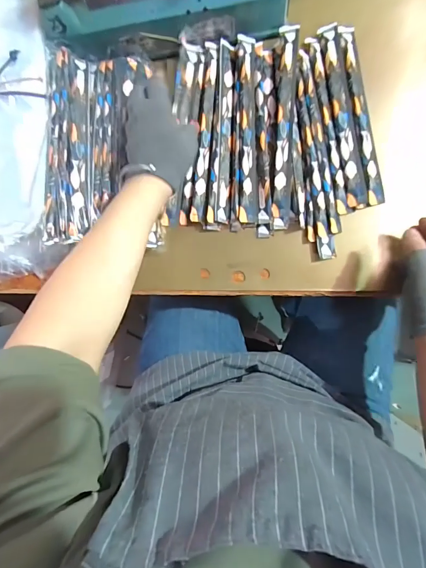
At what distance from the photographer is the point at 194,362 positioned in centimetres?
47.9

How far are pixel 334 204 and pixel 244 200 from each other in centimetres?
11.8

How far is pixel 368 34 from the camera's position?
1.812ft

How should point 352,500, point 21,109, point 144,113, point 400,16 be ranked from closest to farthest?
point 352,500, point 144,113, point 21,109, point 400,16

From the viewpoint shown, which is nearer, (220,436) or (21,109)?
(220,436)

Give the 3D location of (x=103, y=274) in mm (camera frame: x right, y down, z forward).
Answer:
(-98, -8, 297)

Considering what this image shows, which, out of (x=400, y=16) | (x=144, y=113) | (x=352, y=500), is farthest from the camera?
(x=400, y=16)

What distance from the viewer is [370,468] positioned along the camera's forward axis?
219mm

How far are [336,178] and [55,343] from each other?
15.17 inches

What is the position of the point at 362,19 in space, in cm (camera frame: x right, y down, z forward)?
(24.1, -42.6, 54.5)

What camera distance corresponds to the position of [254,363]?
0.449 metres

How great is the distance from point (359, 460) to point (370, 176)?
350 mm

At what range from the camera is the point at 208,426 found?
0.237 m

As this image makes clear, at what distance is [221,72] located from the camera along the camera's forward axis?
44.6cm

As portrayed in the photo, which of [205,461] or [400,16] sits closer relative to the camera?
[205,461]

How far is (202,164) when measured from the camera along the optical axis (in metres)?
0.445

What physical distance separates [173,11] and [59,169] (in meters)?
0.233

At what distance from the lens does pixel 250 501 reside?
0.171m

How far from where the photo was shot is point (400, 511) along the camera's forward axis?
0.645 feet

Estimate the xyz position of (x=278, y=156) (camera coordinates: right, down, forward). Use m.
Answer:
(0.084, -0.164, 0.433)

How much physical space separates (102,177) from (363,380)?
0.436m

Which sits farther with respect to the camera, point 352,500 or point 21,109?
point 21,109

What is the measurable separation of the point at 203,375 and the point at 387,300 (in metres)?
0.273
